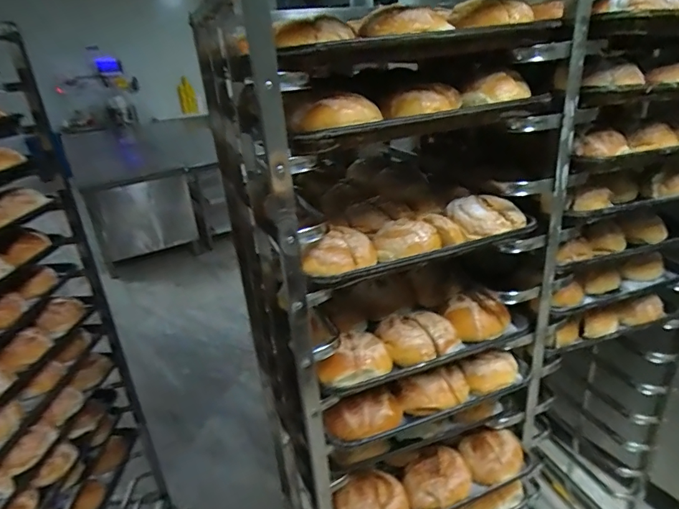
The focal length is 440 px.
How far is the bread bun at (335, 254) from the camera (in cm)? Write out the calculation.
Edge pixels: (302, 264), (373, 243)
Real size: about 10.6 cm
Size in the image = sqrt((373 - 302)^2 + (264 - 243)^2) = 74 px
Depth = focal length * real size / size in the image = 440 * 10.6 / 74 = 63.0 cm
